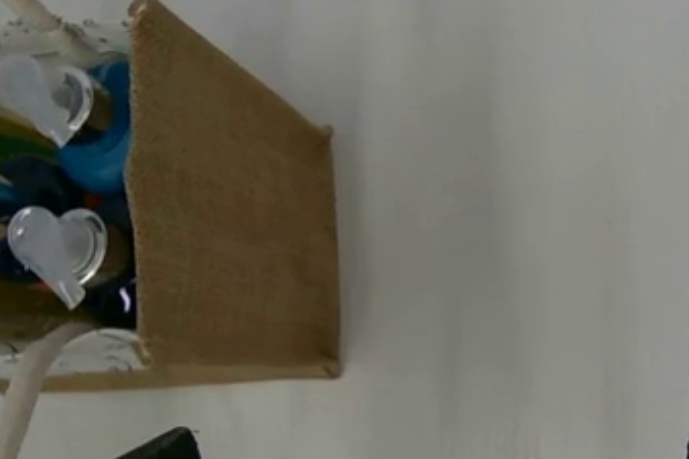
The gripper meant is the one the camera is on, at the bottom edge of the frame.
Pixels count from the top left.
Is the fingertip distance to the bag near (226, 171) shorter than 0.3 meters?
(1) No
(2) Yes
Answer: (2)
